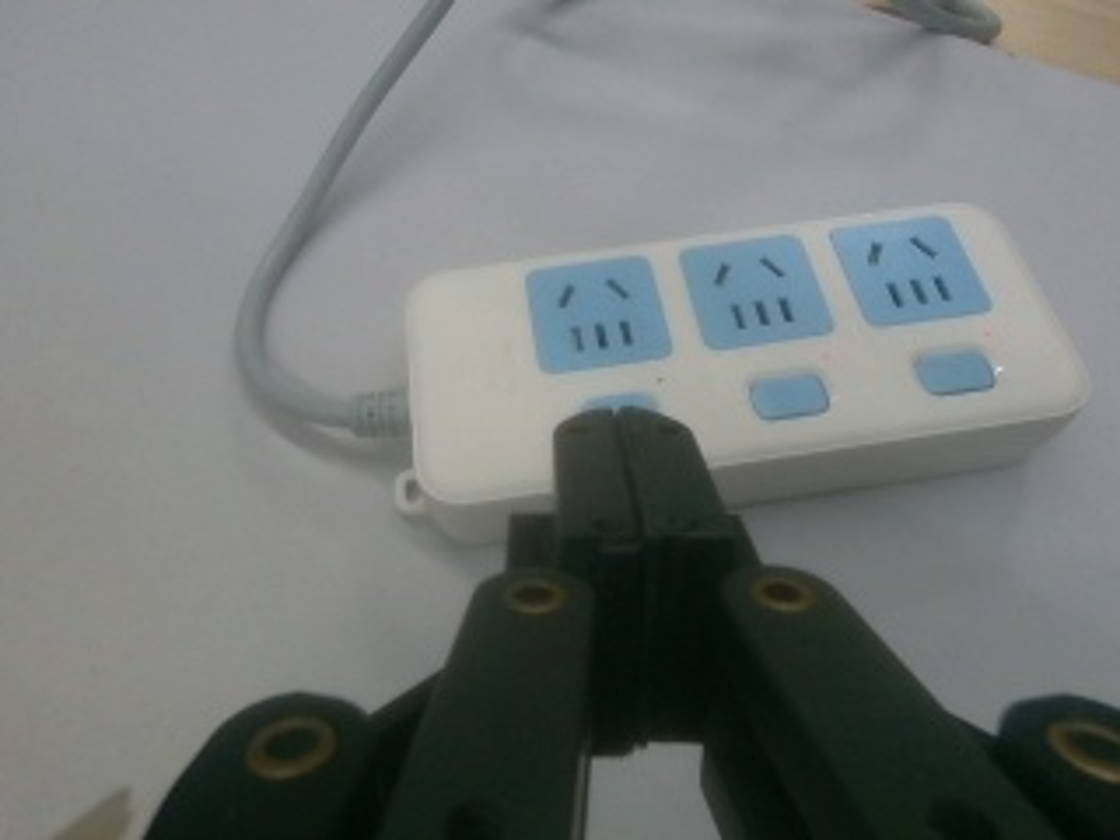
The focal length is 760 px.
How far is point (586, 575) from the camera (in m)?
0.08
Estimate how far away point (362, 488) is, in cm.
21.1
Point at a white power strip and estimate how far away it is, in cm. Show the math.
Position in the image: (852, 348)
Opposite edges: (413, 414), (1054, 321)
Size in pixels = sqrt((1054 - 413)**2 + (414 - 321)**2) = 648 px
Actual size ~ 16.4 cm
Distance from the camera = focal length * actual size / size in pixels = 760 * 16.4 / 648 = 19.2 cm
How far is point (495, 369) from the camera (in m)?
0.19
